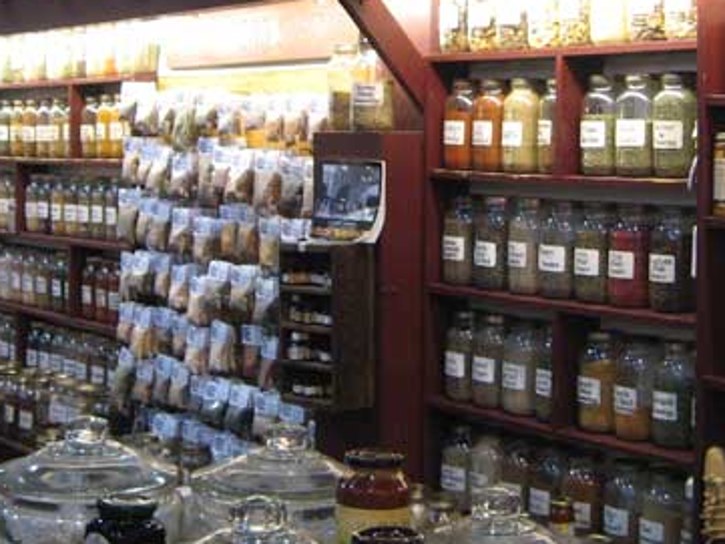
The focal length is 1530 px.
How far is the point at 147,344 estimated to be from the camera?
6.31 m

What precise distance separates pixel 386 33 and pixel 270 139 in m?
0.86

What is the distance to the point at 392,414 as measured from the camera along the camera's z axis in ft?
16.5

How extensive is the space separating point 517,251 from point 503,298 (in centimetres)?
15

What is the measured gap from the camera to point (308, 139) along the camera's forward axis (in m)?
5.39

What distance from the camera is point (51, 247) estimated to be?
313 inches

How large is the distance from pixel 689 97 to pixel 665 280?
0.51 m

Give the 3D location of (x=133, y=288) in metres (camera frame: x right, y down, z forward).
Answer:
(-0.94, 0.07, 6.36)

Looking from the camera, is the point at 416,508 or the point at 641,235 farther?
the point at 641,235

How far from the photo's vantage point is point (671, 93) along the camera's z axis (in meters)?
4.18

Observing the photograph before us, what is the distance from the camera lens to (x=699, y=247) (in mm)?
3987

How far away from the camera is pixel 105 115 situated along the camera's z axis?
703cm

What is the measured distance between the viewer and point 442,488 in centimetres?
505

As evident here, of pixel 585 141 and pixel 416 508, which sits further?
pixel 585 141

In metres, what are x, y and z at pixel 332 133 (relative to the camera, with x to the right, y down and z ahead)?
(-0.10, -0.46, 5.07)

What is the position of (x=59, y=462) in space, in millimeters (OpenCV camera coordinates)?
(-453, 286, 2316)

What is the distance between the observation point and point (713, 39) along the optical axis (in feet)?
12.8

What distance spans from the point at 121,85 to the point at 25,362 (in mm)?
1716

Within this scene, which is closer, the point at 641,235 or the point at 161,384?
the point at 641,235

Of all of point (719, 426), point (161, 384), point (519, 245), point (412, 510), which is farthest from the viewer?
point (161, 384)

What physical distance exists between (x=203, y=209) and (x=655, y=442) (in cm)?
232

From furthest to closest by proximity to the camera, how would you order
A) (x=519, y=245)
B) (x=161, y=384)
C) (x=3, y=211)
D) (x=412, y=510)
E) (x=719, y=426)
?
1. (x=3, y=211)
2. (x=161, y=384)
3. (x=519, y=245)
4. (x=719, y=426)
5. (x=412, y=510)

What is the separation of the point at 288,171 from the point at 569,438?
4.92 ft
